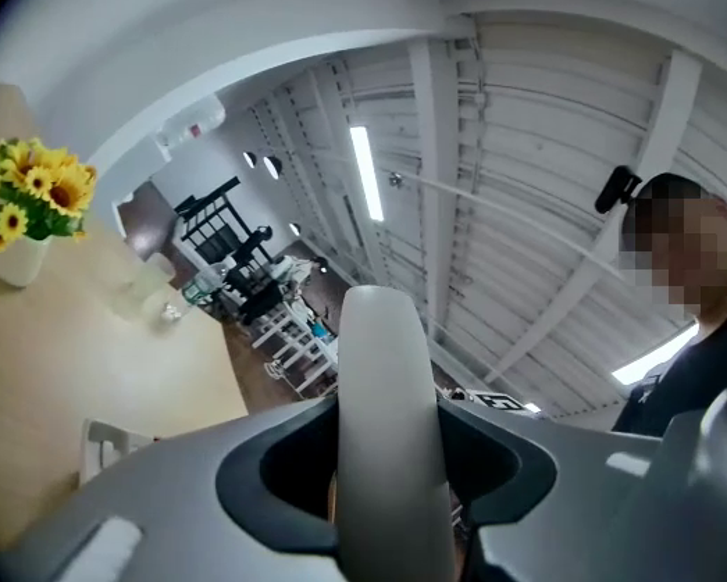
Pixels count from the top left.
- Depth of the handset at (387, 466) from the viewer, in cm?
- about 6.8 cm
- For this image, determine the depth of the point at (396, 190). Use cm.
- about 289.1 cm
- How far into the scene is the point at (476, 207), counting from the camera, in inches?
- about 77.4 in
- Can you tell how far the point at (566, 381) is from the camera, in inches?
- about 78.8 in
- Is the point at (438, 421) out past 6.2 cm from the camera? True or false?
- true
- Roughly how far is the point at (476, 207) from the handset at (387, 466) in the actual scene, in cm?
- about 243.0 cm
